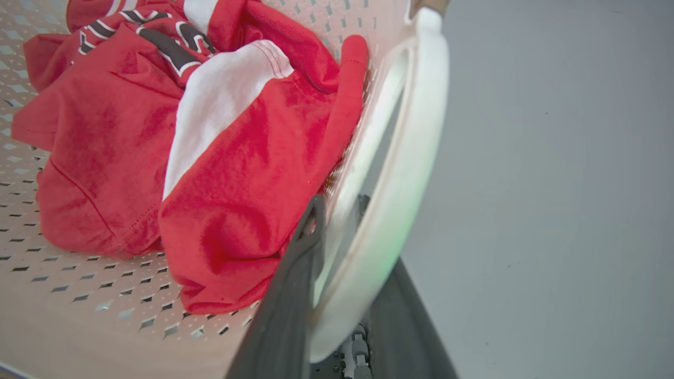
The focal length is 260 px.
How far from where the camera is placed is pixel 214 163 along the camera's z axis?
15.3 cm

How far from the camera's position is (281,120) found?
17.0 cm

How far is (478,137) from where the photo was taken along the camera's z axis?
1.323 feet

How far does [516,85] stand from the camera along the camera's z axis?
16.44 inches

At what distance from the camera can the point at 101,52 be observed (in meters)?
0.167

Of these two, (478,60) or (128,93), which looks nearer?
(128,93)

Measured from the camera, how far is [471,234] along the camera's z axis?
34.2cm

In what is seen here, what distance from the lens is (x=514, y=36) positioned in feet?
1.359

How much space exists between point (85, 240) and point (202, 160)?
0.319 ft

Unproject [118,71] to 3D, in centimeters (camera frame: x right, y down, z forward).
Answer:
(-14.0, -7.4, 16.3)

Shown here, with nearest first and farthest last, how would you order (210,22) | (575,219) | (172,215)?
(172,215) → (210,22) → (575,219)

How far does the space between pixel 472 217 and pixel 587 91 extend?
325mm

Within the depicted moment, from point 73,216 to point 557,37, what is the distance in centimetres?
65.5

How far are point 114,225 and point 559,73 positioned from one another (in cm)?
61.7

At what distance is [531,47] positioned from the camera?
415 millimetres

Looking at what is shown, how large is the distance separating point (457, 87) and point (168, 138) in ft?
1.357

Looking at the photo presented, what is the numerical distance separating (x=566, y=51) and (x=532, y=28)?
0.073 meters

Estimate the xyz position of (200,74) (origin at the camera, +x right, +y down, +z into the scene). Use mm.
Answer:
(-82, -68, 157)

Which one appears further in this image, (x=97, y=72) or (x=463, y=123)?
(x=463, y=123)

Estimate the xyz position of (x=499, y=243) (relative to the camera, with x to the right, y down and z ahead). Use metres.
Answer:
(0.218, 0.077, 0.336)

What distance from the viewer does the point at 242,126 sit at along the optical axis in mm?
162

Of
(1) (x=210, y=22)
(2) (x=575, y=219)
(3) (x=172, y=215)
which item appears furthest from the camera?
(2) (x=575, y=219)
